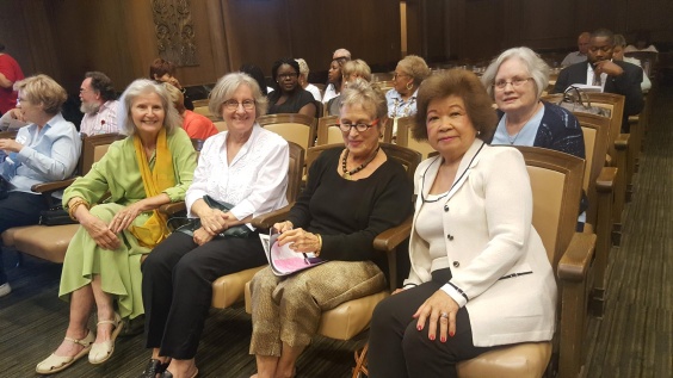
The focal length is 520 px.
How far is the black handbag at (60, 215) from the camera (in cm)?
292.2
